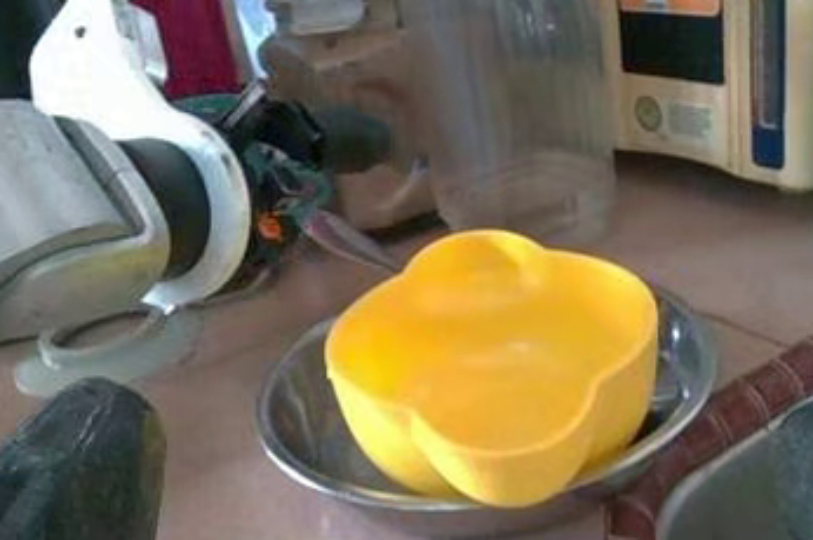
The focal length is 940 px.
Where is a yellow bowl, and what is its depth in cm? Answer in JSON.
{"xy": [489, 369], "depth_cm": 35.2}
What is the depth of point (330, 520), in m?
0.33
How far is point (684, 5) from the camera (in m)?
0.45
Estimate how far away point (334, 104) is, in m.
0.49
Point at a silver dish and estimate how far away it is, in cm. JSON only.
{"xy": [301, 423], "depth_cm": 36.0}
